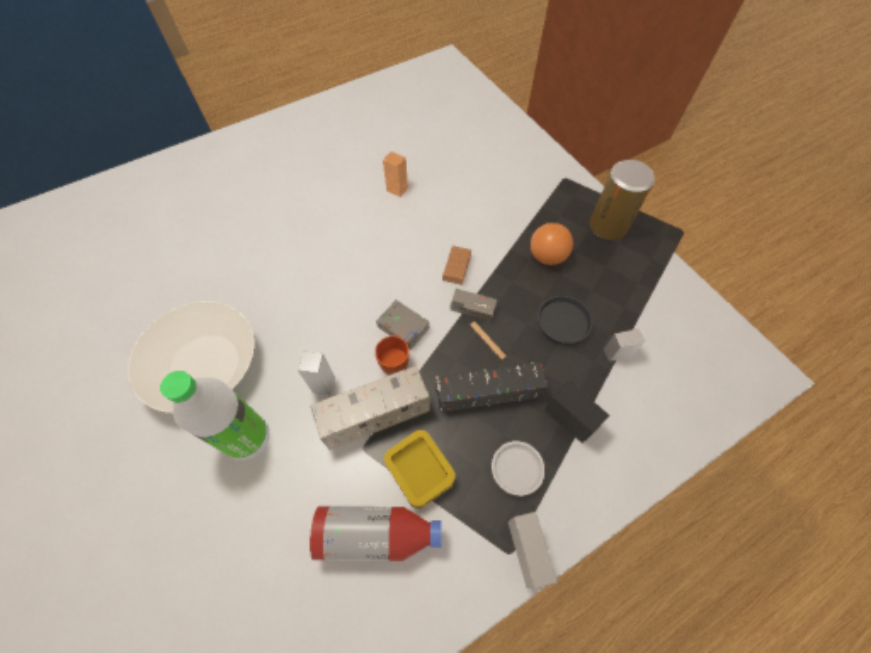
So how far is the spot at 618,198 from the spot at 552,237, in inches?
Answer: 4.6 inches.
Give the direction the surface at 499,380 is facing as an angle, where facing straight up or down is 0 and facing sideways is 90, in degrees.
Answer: 0°.
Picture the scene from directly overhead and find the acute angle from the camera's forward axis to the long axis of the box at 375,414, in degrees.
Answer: 68°.
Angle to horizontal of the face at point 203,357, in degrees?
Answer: 0°.
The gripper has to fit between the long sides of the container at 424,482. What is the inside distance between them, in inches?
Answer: 2.0 inches.
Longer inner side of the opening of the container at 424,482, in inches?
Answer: 2.5 inches.
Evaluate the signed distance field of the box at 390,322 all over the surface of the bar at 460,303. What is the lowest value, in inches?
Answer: 1.7 inches.
